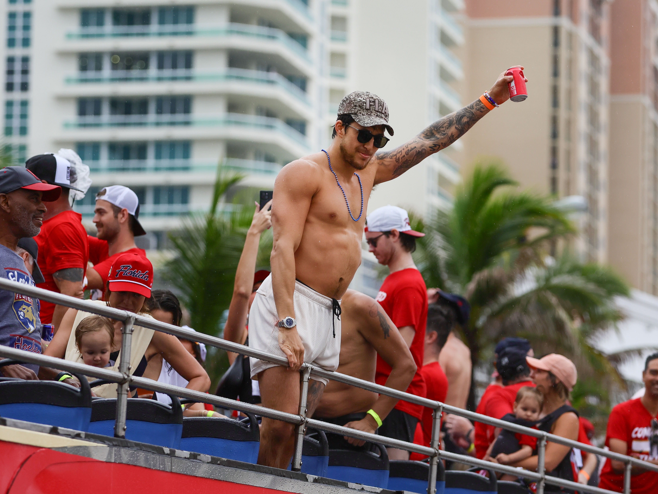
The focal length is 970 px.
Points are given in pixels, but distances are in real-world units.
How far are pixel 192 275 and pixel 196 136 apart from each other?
174 ft

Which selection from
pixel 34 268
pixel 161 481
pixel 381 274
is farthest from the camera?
pixel 381 274

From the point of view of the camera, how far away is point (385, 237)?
6031 mm

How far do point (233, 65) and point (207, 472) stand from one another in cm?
6773

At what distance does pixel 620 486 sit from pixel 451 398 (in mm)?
1423

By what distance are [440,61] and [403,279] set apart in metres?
72.5

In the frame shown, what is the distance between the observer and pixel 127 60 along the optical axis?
71.0 metres

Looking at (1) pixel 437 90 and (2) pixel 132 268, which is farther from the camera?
(1) pixel 437 90

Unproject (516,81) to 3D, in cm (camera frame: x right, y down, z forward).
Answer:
(100, -88, 519)

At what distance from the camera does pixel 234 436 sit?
4473 mm

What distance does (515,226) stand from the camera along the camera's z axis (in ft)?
59.5

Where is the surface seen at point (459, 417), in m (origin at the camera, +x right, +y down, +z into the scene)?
(1.00, 1.31, 7.50)

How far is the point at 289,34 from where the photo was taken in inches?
2862

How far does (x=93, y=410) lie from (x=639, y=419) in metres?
4.69

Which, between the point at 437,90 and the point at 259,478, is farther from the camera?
the point at 437,90

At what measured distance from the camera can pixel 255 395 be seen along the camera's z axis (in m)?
5.84

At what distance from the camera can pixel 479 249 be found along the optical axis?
60.8 feet

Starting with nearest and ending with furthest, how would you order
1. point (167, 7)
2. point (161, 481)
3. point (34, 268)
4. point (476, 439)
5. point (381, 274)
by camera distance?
point (161, 481) → point (34, 268) → point (476, 439) → point (381, 274) → point (167, 7)

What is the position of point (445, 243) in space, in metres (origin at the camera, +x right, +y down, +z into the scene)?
(2.27, -0.07, 18.98)

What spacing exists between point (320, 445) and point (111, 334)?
1.19 metres

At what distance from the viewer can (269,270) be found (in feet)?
23.8

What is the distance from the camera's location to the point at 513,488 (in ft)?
20.3

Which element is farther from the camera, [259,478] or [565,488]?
[565,488]
